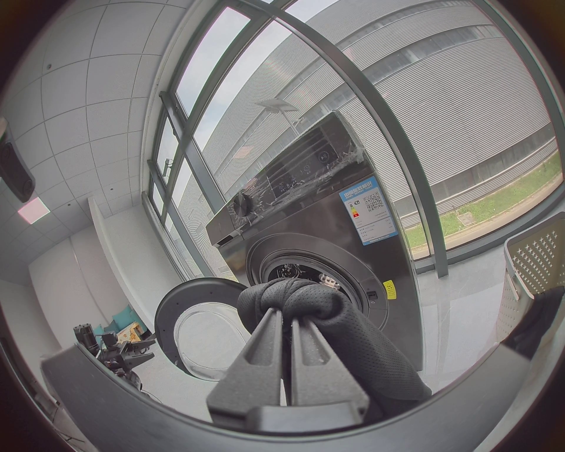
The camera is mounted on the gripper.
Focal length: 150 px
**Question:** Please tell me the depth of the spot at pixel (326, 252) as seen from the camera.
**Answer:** Measured from the camera, the spot at pixel (326, 252) is 322mm away.

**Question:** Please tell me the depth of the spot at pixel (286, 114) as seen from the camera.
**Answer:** Measured from the camera, the spot at pixel (286, 114) is 870mm away.

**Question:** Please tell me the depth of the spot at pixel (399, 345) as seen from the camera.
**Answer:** Measured from the camera, the spot at pixel (399, 345) is 296mm away.

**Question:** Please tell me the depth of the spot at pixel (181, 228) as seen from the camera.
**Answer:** Measured from the camera, the spot at pixel (181, 228) is 2433mm away.

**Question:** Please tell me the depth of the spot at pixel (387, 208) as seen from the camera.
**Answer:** Measured from the camera, the spot at pixel (387, 208) is 220mm away.

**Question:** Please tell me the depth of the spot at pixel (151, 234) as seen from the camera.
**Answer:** Measured from the camera, the spot at pixel (151, 234) is 3095mm away.

